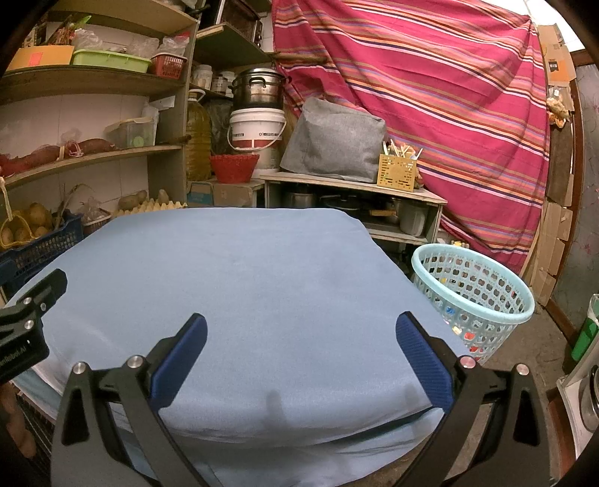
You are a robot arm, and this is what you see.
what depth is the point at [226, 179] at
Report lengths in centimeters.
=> Around 94.0 cm.
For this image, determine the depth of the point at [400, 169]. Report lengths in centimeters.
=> Its depth is about 80.8 cm.
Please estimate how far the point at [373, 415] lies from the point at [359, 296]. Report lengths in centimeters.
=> Close to 15.9 cm.
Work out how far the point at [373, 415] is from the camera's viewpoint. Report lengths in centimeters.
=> Around 14.4 cm.
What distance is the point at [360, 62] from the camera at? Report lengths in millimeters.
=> The camera is 915 mm from the point at [360, 62].
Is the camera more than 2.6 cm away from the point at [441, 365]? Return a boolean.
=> true
